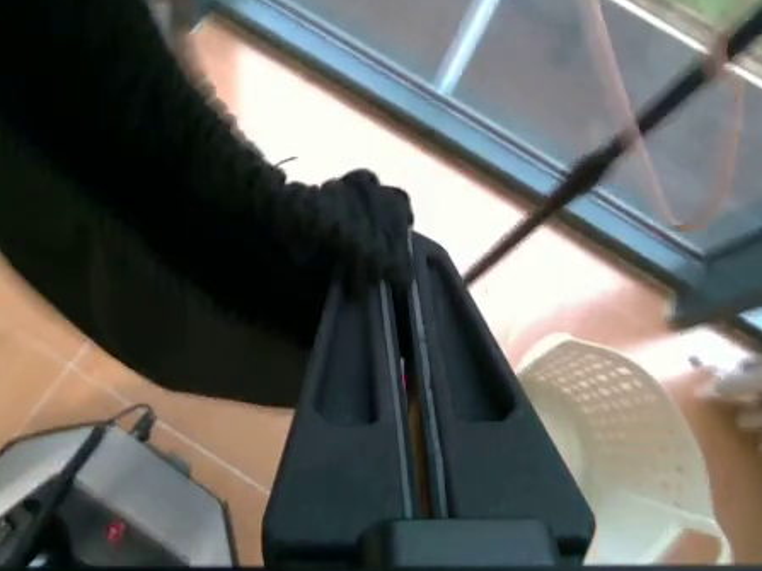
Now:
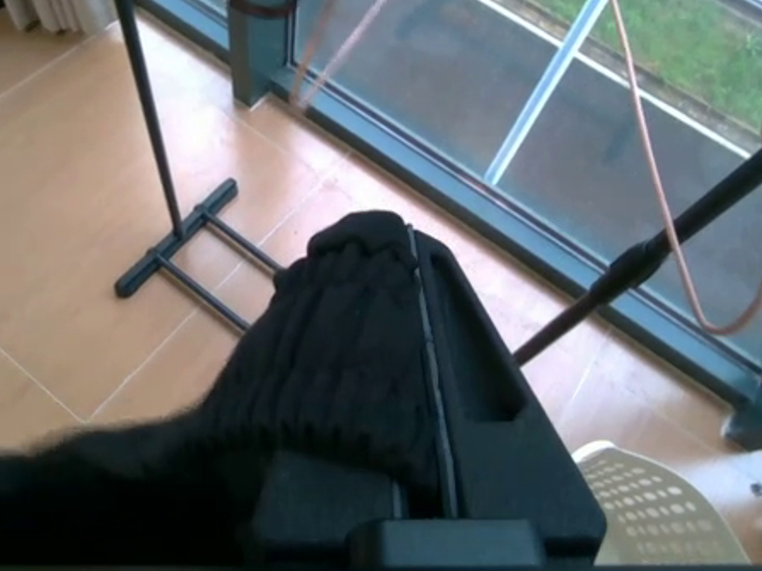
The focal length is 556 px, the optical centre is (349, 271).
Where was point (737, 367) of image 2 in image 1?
[679, 255]
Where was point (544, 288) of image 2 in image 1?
[502, 195]
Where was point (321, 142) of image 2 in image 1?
[272, 61]
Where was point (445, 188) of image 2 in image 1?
[401, 101]
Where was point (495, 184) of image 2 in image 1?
[450, 94]
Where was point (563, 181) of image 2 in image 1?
[516, 87]
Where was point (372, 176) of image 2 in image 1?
[328, 94]
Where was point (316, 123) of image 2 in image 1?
[266, 42]
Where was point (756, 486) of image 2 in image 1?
[692, 359]
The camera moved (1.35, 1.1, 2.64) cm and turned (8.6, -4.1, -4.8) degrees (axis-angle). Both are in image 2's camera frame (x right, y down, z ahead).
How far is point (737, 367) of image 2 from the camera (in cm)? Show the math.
In image 1: (679, 255)
Lens distortion: small
Corrected for the turn = (679, 255) rotated by (-8.6, 4.1, 4.8) degrees = (736, 371)
Shift in y = 371 − 367 = 4 px, too small to triangulate
Estimated depth ≈ 120.8 cm
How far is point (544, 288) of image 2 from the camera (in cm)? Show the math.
In image 1: (502, 195)
Lens distortion: small
Corrected for the turn = (502, 195) rotated by (-8.6, 4.1, 4.8) degrees = (547, 293)
Shift in y = 293 − 288 = 5 px, too small to triangulate
Estimated depth ≈ 128.0 cm
